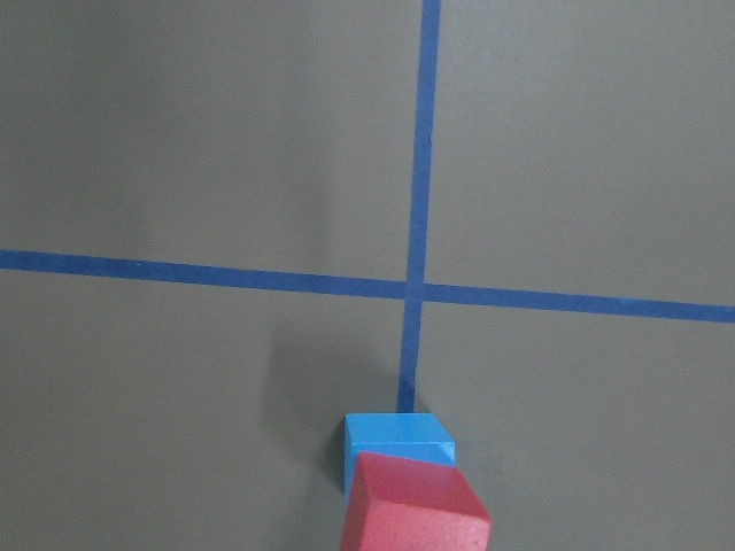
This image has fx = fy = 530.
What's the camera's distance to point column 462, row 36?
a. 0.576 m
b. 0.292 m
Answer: b.
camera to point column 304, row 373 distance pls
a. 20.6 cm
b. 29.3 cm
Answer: b.
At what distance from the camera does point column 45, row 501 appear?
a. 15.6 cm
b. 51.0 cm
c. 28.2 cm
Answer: c.
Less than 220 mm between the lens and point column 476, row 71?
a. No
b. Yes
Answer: a.
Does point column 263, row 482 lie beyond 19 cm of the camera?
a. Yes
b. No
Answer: a.
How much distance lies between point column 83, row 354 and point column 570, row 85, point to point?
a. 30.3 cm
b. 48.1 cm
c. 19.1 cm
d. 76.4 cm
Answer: a.
